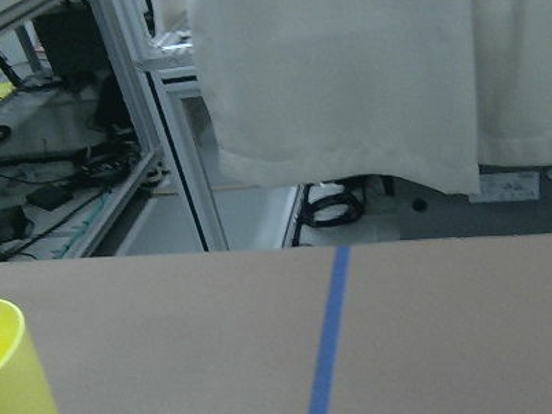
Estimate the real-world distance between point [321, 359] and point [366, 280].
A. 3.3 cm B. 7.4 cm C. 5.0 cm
B.
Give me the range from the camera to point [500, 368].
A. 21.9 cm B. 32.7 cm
B.
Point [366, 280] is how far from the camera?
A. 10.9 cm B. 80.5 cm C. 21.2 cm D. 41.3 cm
D.
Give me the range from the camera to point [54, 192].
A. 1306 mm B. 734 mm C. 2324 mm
C.
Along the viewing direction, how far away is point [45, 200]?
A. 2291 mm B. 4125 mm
A.
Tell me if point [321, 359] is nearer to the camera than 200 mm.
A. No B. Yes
A.
